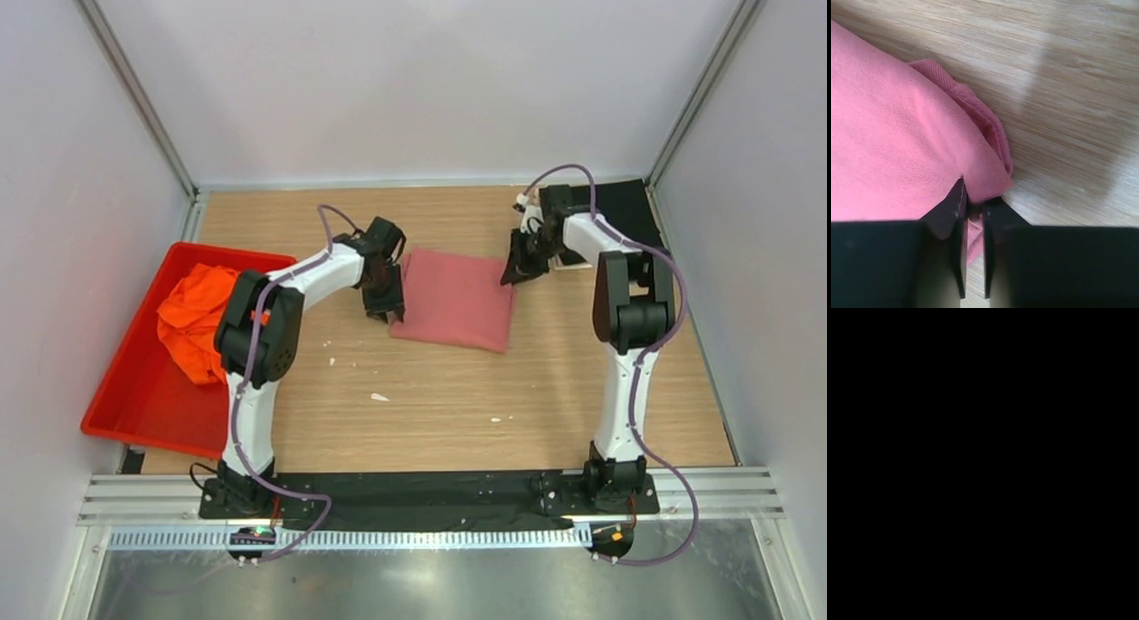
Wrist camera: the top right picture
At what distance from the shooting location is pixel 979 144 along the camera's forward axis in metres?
0.12

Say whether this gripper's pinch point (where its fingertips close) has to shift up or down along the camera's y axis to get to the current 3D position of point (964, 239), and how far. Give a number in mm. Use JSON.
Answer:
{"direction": "down", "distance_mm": 20}

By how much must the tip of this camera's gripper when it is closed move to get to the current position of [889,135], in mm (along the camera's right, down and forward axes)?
(-55, -29, 7)

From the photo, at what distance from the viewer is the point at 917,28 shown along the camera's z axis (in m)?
0.13

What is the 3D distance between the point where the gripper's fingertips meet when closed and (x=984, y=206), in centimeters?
4.4

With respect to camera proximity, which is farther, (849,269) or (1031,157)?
(1031,157)

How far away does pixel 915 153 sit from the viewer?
15.3 centimetres

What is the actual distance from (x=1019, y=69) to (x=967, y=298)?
21.2 centimetres

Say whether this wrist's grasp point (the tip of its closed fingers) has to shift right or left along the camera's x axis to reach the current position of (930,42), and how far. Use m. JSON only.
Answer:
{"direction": "left", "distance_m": 0.023}

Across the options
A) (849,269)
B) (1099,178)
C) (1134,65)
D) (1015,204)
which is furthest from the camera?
(1015,204)

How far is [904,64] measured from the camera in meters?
0.14

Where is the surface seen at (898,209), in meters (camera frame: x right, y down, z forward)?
(-0.066, 0.042, 0.188)

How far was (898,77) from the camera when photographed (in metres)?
0.13

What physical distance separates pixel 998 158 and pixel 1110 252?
9.5cm

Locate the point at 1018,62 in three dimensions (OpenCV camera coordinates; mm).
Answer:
(15, -41, 114)

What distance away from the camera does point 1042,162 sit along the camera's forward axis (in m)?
0.13

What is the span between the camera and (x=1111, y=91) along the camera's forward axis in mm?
102

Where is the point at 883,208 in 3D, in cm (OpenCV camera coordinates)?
(-8.0, 4.3, 19.6)

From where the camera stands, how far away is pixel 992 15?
10.9 centimetres

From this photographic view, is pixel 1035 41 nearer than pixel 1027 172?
Yes

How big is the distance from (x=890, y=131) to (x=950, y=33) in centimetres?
6.9

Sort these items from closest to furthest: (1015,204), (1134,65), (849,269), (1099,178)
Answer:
(849,269)
(1134,65)
(1099,178)
(1015,204)

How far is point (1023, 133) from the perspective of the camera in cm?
12.9

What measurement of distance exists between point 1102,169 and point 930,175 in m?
0.10

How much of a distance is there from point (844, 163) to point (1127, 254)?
8.12 inches

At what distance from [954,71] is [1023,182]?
0.07 meters
